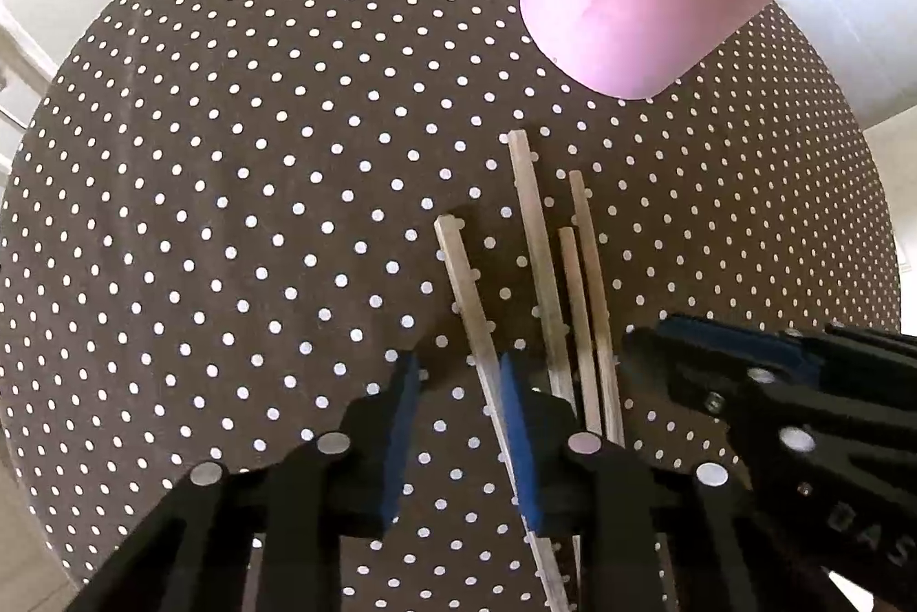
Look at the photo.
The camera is 126 millimetres above the table.
